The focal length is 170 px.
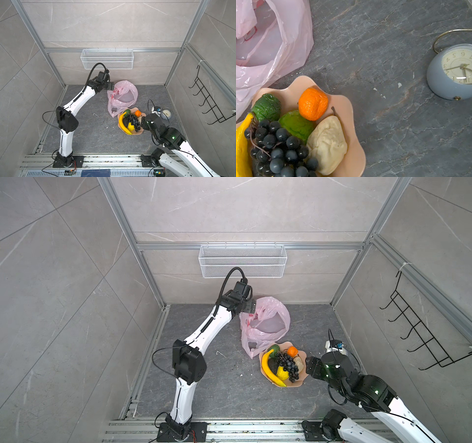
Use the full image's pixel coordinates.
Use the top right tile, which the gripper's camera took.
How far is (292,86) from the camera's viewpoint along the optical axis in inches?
12.65

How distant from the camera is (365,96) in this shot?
1.196 ft

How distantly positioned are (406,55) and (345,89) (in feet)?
0.482

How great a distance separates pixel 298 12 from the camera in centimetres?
35.0

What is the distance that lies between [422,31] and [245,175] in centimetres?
44.8

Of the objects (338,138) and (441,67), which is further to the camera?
(441,67)

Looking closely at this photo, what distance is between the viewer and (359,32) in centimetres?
44.0

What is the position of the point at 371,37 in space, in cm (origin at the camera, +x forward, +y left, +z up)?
(43.0, -3.5, 11.0)

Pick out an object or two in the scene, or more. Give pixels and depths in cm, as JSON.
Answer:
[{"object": "peach scalloped plate", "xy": [351, 168], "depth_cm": 25.1}, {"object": "blue-grey alarm clock", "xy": [460, 69], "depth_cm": 32.8}]

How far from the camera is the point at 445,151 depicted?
12.41 inches

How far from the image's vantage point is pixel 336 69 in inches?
15.66

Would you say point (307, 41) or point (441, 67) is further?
point (307, 41)

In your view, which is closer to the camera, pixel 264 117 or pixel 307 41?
pixel 264 117

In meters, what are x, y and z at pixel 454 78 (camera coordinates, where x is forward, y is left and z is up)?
(0.321, -0.157, 0.011)

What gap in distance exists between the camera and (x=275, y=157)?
0.195 m

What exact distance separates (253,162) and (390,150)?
0.803ft

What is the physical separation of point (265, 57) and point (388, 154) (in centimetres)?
37.5

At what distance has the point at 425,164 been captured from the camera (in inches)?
12.03
